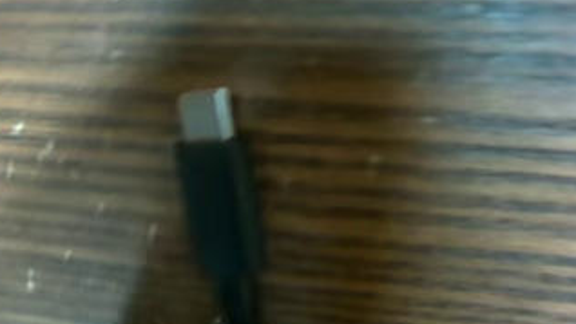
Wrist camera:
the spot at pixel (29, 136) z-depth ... 9.3 cm
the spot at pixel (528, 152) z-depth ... 8.8 cm
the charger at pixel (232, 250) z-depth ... 8.8 cm
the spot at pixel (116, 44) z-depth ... 8.9 cm
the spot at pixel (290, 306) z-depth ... 9.5 cm
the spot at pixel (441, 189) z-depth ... 8.9 cm
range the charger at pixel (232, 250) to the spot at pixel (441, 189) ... 3.2 cm
